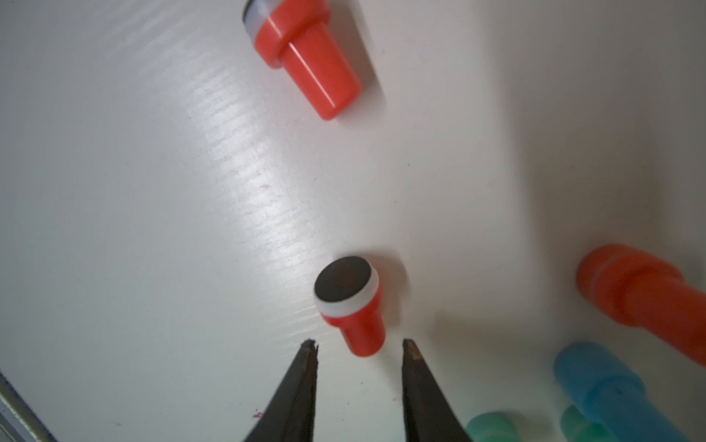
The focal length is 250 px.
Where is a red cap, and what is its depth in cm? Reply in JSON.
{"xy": [292, 40], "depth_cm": 7.6}
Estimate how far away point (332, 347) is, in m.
0.125
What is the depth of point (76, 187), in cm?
10.9
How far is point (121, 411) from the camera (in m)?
0.144
